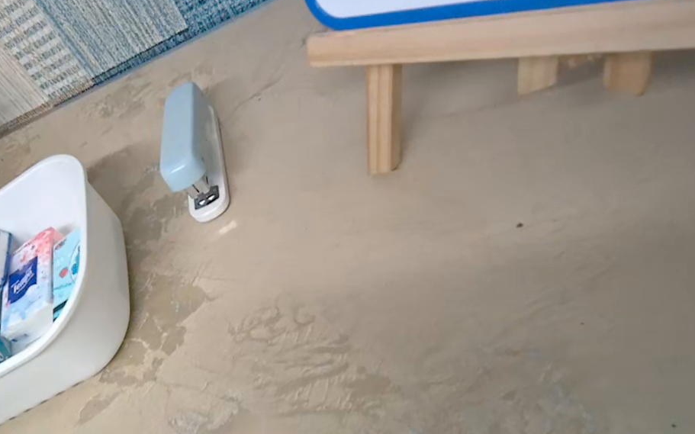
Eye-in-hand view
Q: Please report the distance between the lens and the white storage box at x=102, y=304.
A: ~29.6 cm
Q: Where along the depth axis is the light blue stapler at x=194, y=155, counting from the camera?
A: ~32.4 cm
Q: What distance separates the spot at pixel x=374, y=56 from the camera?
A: ~26.2 cm
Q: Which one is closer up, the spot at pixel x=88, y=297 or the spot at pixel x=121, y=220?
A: the spot at pixel x=88, y=297
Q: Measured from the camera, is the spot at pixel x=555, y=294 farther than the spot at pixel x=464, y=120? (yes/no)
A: no
